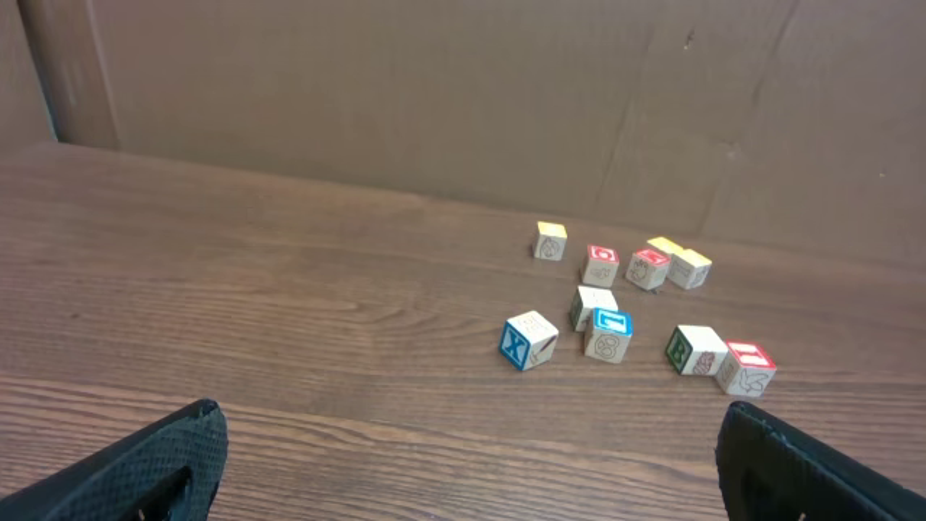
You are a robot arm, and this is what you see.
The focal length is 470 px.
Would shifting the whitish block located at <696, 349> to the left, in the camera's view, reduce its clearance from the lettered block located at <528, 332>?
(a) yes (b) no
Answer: (a) yes
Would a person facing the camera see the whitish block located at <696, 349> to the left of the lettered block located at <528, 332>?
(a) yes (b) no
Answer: (a) yes
